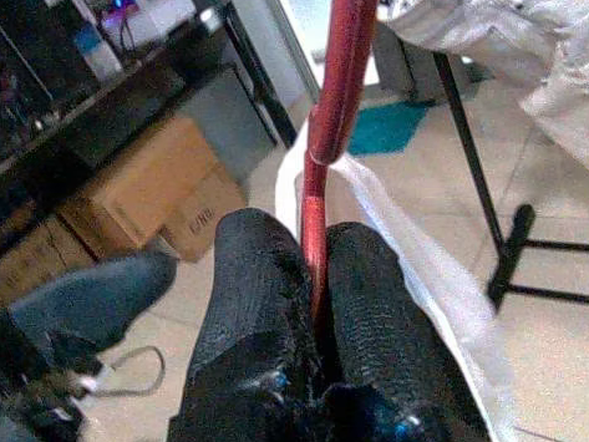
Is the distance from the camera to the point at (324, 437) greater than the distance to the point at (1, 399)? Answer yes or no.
no

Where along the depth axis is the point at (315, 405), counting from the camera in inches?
2.5

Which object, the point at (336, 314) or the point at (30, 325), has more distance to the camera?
point at (30, 325)

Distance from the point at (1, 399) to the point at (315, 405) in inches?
5.8

